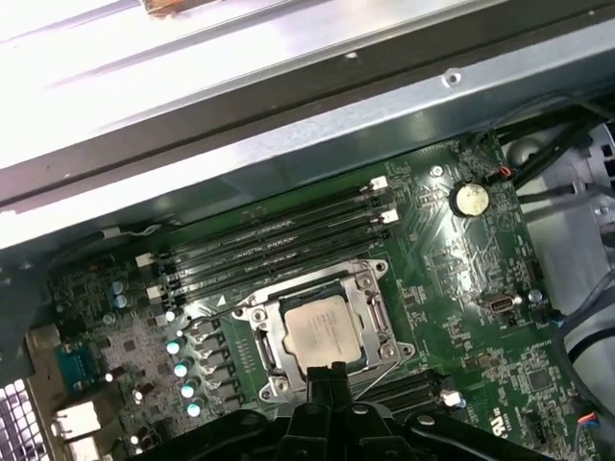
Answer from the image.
Find the distance between the surface at column 58, row 36 and the camera.
Answer: 265 mm from the camera.
Guess how far the surface at column 253, row 190 is from the lens.
Answer: It's 200 mm away.
Where along the depth axis is the surface at column 318, row 207, counting from the camera?
Answer: It's roughly 239 mm from the lens.
what's the real distance the surface at column 253, row 190 to the surface at column 79, row 410
Answer: About 161 mm.
Need the closer of the surface at column 96, row 104 and the surface at column 79, row 410 to the camera.
Answer: Looks like the surface at column 79, row 410.
How far from the camera would you say the surface at column 449, row 138 is?
Answer: Close to 235 mm.
Compute the depth of the surface at column 572, row 109 in camera coordinates.
Answer: 250 mm, roughly.
